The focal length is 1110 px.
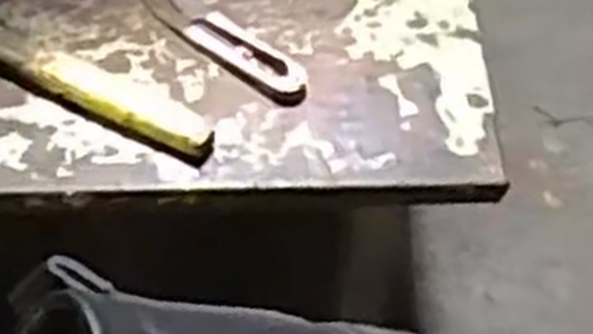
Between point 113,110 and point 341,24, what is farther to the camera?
point 341,24

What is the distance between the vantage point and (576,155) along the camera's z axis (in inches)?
39.63

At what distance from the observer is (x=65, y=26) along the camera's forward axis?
557 millimetres

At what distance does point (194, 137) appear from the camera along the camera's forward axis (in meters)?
0.506

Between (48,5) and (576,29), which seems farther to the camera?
(576,29)

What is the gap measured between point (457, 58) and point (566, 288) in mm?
414

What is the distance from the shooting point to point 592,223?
0.942 m

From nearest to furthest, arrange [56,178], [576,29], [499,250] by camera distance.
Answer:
[56,178] → [499,250] → [576,29]

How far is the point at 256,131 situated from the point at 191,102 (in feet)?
0.115

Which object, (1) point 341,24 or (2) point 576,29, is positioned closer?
(1) point 341,24

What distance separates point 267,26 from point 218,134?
0.074 metres

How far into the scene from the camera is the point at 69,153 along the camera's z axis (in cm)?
51.2

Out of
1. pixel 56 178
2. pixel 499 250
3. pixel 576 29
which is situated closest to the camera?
pixel 56 178

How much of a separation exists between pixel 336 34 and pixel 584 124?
526mm

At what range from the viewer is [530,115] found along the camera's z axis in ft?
3.395

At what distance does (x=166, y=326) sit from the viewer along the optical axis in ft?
0.956

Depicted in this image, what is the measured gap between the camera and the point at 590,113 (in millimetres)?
1052

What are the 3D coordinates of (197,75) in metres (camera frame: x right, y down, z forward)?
(-0.048, -0.044, 0.545)

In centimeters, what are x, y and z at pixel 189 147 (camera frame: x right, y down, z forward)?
(-4.8, -0.9, 50.6)

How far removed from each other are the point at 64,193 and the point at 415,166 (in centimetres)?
16.1

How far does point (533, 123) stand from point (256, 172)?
571 millimetres

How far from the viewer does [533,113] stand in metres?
1.035

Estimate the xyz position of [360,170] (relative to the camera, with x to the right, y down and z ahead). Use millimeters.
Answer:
(29, 2, 516)
